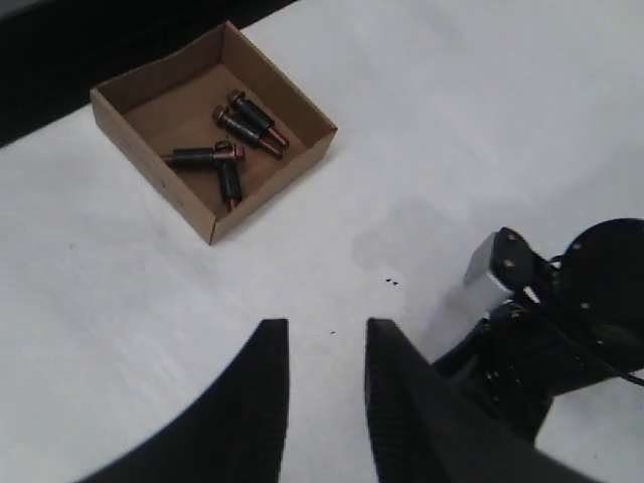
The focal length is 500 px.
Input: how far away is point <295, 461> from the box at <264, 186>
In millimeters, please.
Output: 216 mm.
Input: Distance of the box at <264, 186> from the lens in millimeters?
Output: 415 mm.
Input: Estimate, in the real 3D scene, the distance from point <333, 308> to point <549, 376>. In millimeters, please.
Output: 186 mm.
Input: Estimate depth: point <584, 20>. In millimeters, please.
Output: 725 mm.
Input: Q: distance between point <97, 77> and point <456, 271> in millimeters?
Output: 391 mm.
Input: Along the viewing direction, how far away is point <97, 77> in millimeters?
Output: 474 mm.
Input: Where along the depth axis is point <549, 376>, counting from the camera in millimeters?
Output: 304 mm.
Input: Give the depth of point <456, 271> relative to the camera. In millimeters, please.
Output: 489 mm.
